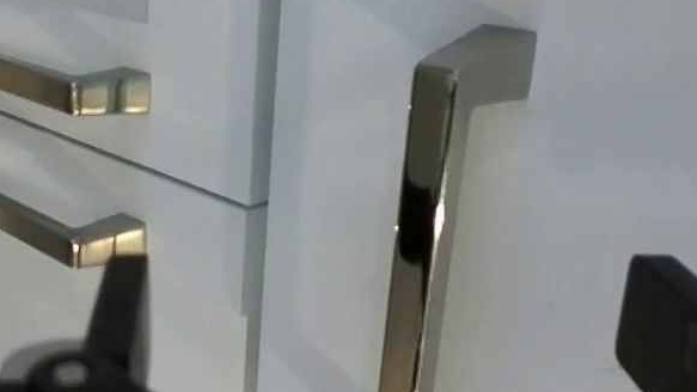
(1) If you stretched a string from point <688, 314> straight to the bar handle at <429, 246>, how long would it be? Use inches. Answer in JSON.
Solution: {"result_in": 3.1}
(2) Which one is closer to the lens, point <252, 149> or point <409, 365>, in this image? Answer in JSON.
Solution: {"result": "point <409, 365>"}
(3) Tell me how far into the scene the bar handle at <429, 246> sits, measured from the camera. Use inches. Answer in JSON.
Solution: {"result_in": 8.6}
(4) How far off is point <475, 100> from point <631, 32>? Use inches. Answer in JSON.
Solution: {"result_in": 1.4}
